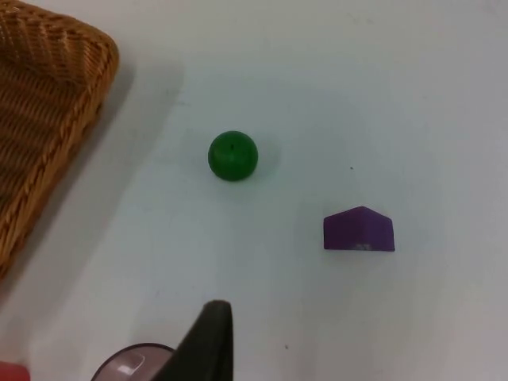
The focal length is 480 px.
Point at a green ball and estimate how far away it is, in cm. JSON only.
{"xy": [232, 155], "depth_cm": 41.6}
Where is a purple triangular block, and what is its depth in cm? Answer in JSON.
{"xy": [359, 230], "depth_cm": 38.8}
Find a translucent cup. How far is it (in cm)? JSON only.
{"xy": [131, 361], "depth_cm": 29.5}
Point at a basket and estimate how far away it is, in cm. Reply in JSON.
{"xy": [40, 119], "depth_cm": 46.4}
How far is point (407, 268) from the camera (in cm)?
40.7
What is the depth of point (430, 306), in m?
0.394
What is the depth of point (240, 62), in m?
0.502
